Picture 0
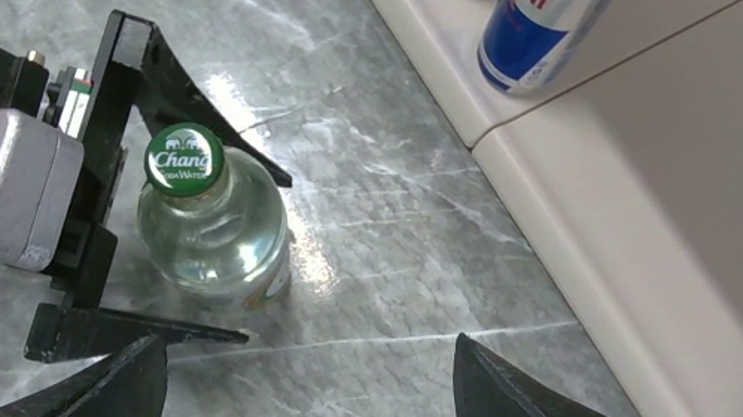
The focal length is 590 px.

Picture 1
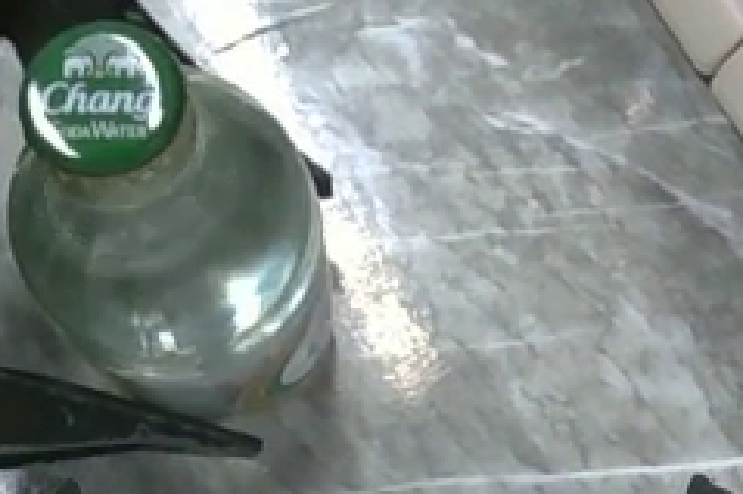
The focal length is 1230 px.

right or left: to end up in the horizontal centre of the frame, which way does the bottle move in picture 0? right
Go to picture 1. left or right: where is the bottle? left
